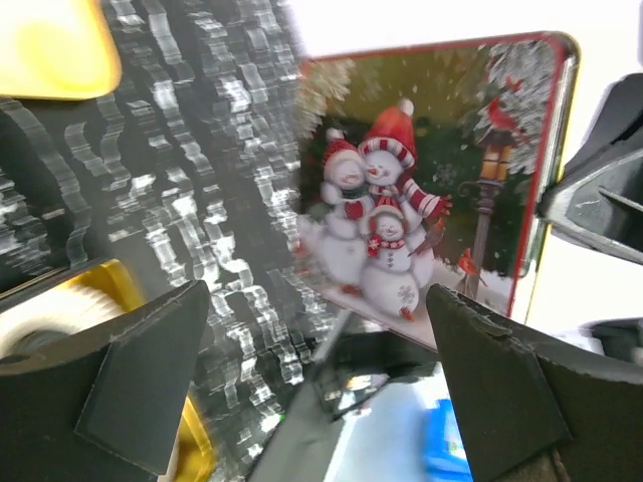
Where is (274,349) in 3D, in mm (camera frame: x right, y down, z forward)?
(-57, 124, 461)

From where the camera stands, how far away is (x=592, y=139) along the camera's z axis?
0.206m

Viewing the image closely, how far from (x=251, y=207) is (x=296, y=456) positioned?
298 mm

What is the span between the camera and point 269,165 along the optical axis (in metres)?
0.532

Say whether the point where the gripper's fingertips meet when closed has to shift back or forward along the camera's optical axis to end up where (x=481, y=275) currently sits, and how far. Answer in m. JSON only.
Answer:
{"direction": "forward", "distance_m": 0.055}

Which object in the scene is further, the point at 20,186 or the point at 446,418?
the point at 446,418

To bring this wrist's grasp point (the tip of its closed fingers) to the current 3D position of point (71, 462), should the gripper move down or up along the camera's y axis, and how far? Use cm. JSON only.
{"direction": "down", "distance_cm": 2.1}

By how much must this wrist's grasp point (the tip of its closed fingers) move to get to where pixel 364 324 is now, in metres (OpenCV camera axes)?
(0.071, 0.116, 0.512)

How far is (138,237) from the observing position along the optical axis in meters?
0.324

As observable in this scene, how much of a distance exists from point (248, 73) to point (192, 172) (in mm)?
208

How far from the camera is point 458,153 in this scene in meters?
0.202

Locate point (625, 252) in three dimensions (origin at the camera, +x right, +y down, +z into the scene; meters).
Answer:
(0.154, 0.004, 0.198)

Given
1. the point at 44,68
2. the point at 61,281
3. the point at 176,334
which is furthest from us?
the point at 44,68

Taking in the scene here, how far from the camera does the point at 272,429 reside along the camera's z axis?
42.9cm

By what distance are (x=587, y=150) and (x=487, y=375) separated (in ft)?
0.525

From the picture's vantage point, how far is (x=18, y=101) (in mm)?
261

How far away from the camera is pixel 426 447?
2.742 feet

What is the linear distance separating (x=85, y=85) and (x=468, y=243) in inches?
11.79

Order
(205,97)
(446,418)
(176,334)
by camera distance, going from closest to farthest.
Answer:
(176,334) < (205,97) < (446,418)

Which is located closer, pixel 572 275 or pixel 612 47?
pixel 612 47

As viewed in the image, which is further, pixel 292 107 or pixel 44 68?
pixel 292 107

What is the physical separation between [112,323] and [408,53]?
7.51 inches

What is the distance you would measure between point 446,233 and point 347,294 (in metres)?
0.095

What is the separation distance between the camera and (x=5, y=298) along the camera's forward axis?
0.636ft

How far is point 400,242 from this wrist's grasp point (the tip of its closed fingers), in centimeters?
10.7

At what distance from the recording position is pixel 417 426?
85.8 centimetres

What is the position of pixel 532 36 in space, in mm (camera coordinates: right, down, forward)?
(91, -90, 167)
